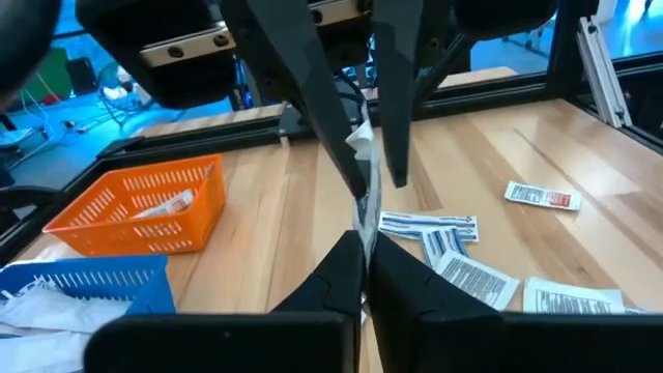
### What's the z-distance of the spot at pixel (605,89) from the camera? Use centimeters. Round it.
It's roughly 42 centimeters from the lens.

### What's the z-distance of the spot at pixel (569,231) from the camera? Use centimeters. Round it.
It's roughly 28 centimeters from the lens.

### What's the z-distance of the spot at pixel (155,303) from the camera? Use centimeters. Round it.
It's roughly 25 centimeters from the lens.

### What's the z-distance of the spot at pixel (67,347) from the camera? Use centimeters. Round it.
It's roughly 23 centimeters from the lens.

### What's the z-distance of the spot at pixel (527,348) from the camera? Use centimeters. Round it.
It's roughly 4 centimeters from the lens.

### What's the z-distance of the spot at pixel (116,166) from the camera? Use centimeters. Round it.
It's roughly 57 centimeters from the lens.

